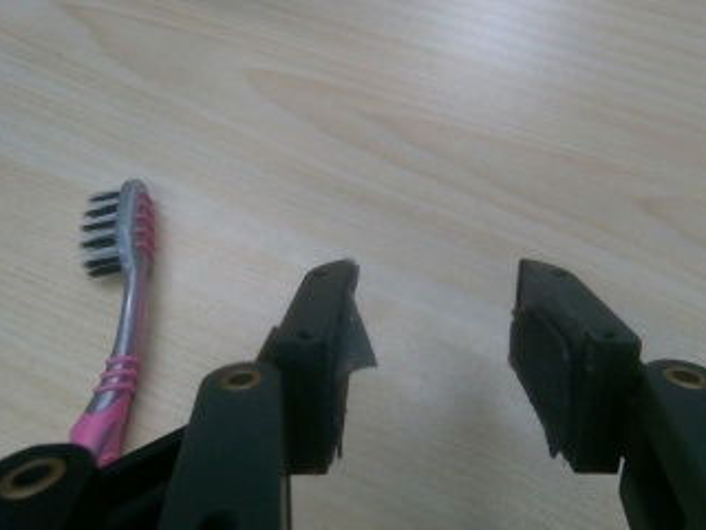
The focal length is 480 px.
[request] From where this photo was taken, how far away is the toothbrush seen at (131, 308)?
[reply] 0.138 metres
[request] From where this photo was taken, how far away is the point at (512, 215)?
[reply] 0.151 metres
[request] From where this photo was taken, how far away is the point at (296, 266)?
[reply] 0.147 metres
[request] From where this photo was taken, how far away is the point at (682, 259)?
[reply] 0.142 metres
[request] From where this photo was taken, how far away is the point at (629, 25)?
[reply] 0.183 metres
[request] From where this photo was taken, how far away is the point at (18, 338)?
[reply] 0.141 metres
